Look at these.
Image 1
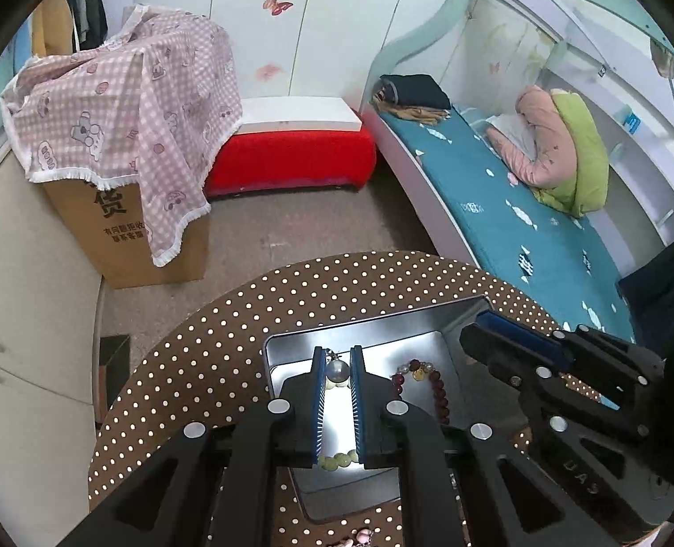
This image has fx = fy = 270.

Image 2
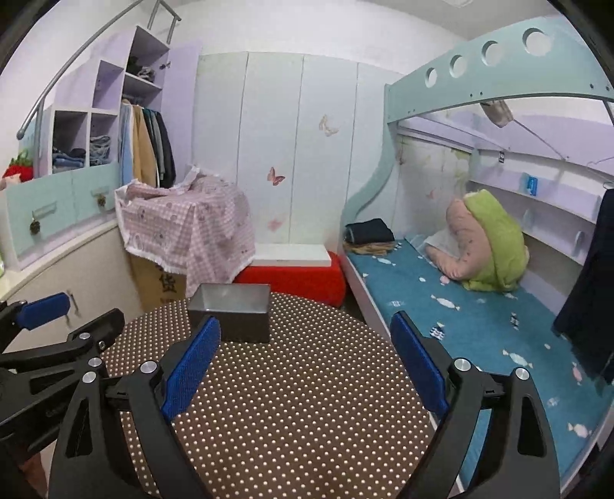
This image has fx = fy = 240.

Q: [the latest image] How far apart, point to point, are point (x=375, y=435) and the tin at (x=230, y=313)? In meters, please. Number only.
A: 0.291
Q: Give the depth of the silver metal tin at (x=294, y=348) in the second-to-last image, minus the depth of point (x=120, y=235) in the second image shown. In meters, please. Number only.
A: -0.781
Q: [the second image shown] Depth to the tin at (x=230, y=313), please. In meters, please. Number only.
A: 0.373
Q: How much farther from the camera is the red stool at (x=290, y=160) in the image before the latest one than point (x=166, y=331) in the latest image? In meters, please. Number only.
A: 0.695
